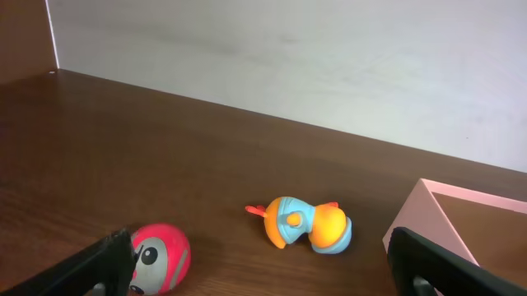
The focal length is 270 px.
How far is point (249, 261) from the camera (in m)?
0.282
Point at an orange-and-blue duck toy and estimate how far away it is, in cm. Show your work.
Location: (293, 218)
Opposite edges: (265, 220), (350, 230)
Size in the image = sqrt((350 - 265)^2 + (230 - 220)^2) = 86 px
Physical size: about 9.6 cm
Distance from the camera = focal length * physical size / size in the image = 270 * 9.6 / 86 = 30.1 cm
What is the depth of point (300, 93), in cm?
59.2
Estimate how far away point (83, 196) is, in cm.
31.8
